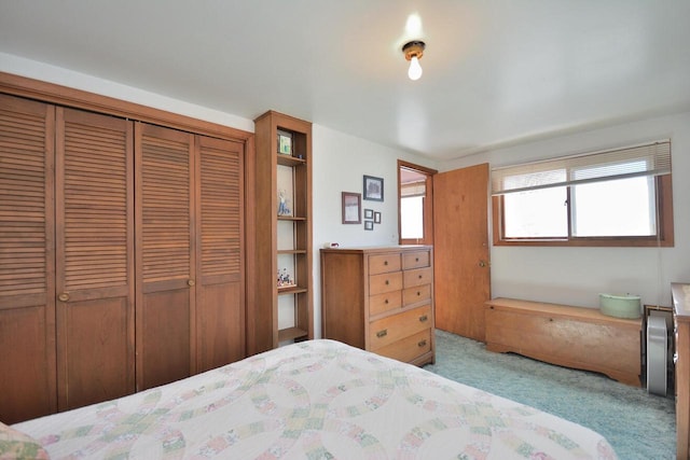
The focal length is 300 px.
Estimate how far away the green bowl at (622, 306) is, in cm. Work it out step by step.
Opposite edges: (599, 304), (641, 307)
Actual size: about 37.1 cm
Size in the image = sqrt((641 - 599)^2 + (307 - 304)^2) = 42 px
Depth = focal length * actual size / size in the image = 300 * 37.1 / 42 = 265.0 cm
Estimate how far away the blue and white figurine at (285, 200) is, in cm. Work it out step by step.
Opposite edges: (284, 190), (284, 215)
Actual size: about 22.9 cm
Size in the image = 215 - 190 = 25 px
Depth = focal length * actual size / size in the image = 300 * 22.9 / 25 = 274.8 cm
